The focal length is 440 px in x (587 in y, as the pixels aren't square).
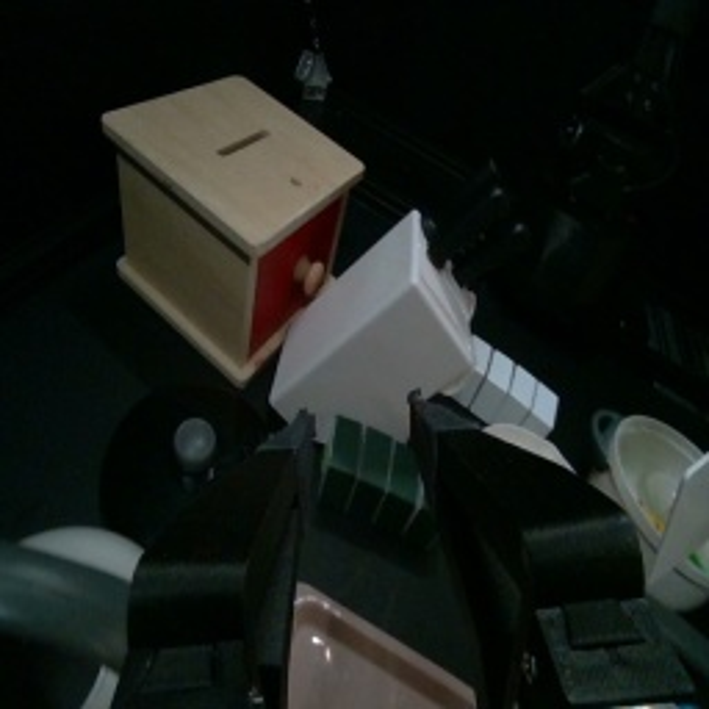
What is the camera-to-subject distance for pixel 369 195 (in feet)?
1.921

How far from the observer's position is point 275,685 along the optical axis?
0.320 feet

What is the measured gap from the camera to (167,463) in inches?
12.08

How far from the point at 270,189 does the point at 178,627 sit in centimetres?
29.8

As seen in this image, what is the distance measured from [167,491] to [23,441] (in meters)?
0.102

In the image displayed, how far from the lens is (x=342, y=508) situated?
326 mm

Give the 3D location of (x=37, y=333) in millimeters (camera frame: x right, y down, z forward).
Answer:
(-254, -14, 343)

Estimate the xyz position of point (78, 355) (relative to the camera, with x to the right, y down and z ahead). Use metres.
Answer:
(-0.220, -0.001, 0.343)

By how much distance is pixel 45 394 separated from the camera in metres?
0.317

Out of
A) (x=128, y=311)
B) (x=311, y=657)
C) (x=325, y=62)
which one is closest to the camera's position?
(x=311, y=657)

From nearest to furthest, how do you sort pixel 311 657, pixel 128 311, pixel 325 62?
pixel 311 657 → pixel 128 311 → pixel 325 62

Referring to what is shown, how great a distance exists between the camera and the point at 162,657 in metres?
0.069

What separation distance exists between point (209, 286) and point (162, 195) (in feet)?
0.202

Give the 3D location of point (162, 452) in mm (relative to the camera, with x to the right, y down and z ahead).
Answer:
(-138, 51, 310)

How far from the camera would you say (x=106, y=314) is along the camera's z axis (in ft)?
1.222

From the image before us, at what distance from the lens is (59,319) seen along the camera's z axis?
356 millimetres

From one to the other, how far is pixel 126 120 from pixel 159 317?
0.123m

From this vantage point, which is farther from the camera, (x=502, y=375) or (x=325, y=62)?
(x=325, y=62)

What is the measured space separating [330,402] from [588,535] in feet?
0.863

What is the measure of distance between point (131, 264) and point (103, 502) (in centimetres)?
17.5

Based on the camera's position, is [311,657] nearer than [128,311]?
Yes

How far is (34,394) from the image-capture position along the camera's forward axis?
0.314 metres

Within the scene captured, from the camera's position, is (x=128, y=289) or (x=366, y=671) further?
(x=128, y=289)
